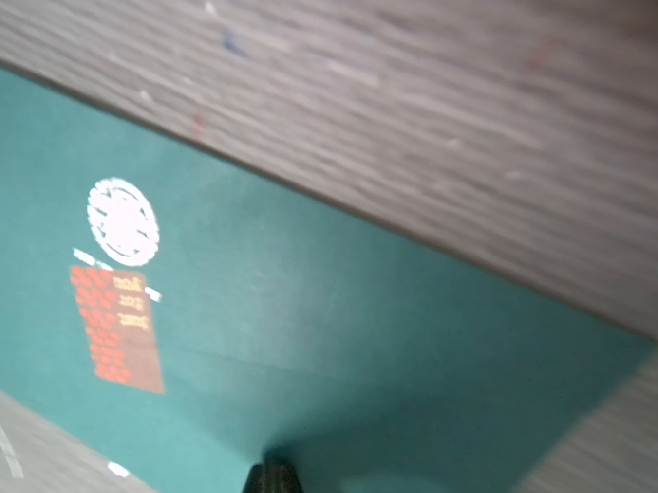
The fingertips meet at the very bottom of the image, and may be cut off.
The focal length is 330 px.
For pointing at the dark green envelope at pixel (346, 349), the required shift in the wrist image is up.
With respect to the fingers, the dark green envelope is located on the right.
